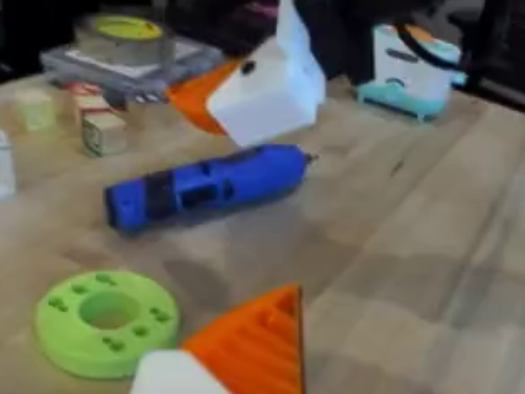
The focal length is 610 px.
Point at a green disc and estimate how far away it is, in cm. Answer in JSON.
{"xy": [106, 314], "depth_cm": 41.3}
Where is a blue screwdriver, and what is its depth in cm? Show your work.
Pixel: (215, 185)
Endpoints: (203, 161), (215, 210)
Span in the image = sqrt((215 - 203)^2 + (210 - 161)^2) = 50 px
True span: about 4.3 cm
Depth = focal length * true span / span in the image = 610 * 4.3 / 50 = 52.5 cm
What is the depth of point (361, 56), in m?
0.34
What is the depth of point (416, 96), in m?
0.80
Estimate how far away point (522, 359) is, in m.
0.46
